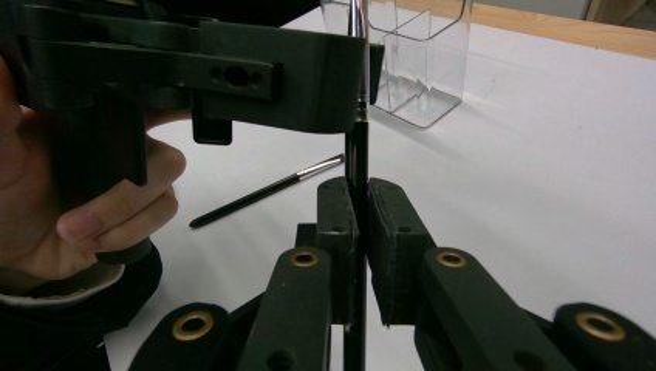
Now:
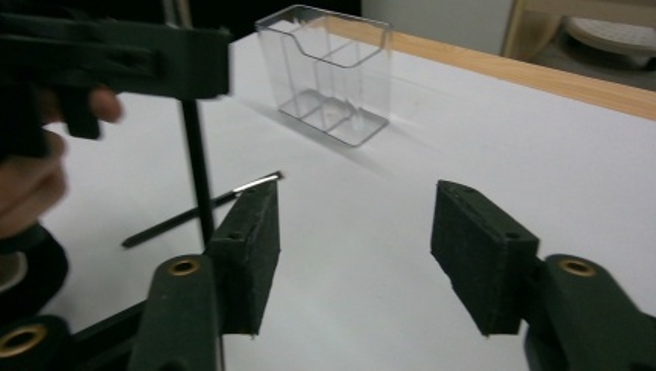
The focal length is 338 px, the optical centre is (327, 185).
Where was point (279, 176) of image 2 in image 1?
[342, 160]
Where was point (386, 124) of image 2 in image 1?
[458, 104]
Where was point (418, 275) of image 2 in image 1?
[498, 271]
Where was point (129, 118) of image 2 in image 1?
hidden
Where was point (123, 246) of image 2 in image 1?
[190, 226]
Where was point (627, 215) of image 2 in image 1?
out of view
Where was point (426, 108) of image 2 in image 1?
[503, 85]
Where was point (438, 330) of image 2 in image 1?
hidden
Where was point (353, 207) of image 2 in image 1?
[423, 194]
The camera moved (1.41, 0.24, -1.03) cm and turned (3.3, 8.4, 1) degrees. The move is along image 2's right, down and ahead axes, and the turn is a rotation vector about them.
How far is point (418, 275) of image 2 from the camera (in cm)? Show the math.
In image 1: (498, 271)
Lens distortion: small
With the camera's turn undone = (498, 271) rotated by (-3.3, -8.4, -1) degrees = (443, 284)
Parallax in x = 443 - 418 = 25 px
Pixels from centre = 443 - 327 = 116 px
Depth = (focal length · move right - pixels from centre · move ahead) / parallax = (338 · 1.41 - 116 · (-1.03)) / 25 = (476.58 - (-119.48)) / 25 = 596.06 / 25 = 23.8 cm
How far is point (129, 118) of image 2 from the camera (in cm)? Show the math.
In image 1: hidden, so can't triangulate
Estimated depth ≈ 42.9 cm
